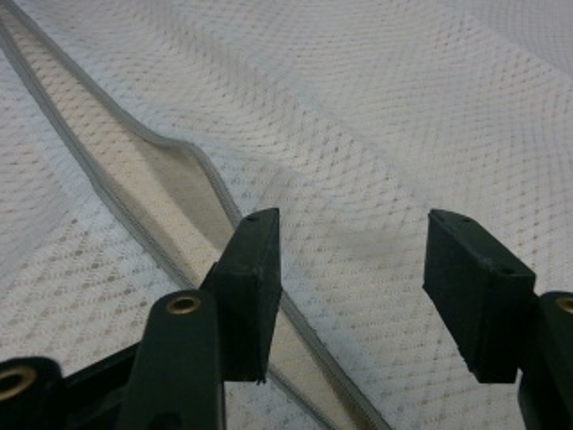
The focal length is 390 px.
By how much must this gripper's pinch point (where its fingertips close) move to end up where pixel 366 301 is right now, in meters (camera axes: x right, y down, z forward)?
(0.013, 0.026, 0.039)

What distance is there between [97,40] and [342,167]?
0.159m

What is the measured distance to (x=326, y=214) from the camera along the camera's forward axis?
167 mm

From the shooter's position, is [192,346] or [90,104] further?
[90,104]

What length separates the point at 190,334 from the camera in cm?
6.4

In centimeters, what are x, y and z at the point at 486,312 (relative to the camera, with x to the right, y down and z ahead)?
(3.9, 1.9, 7.2)

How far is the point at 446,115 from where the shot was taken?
0.210 metres

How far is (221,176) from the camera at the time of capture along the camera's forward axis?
0.524 ft

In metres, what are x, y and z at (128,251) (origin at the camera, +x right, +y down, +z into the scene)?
(-0.055, 0.013, 0.142)

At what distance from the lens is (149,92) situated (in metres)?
0.208

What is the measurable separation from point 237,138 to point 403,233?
0.092m

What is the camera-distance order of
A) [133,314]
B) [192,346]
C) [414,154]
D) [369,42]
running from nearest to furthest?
[192,346] < [133,314] < [414,154] < [369,42]

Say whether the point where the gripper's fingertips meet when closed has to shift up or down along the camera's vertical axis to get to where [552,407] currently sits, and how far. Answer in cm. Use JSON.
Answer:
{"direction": "down", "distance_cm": 2.3}

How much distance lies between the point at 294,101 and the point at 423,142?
7.0 centimetres

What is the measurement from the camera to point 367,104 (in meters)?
0.213

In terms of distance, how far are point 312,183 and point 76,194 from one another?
0.308ft

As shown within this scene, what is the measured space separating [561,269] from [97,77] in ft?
0.794

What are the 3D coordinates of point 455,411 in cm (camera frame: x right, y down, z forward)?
(5.8, 6.7, 12.8)

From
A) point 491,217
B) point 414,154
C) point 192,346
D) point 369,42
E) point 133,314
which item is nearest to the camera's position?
point 192,346

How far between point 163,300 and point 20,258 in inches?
3.71

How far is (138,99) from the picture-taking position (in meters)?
0.204

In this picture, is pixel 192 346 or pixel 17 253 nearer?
pixel 192 346

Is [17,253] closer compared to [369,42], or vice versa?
[17,253]

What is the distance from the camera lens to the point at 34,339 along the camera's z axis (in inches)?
5.11

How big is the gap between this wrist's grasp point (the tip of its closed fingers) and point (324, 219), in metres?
0.055

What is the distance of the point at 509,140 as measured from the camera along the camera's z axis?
20.0 centimetres

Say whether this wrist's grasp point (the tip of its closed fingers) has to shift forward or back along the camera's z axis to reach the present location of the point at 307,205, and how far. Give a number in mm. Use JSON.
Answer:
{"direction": "forward", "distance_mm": 56}
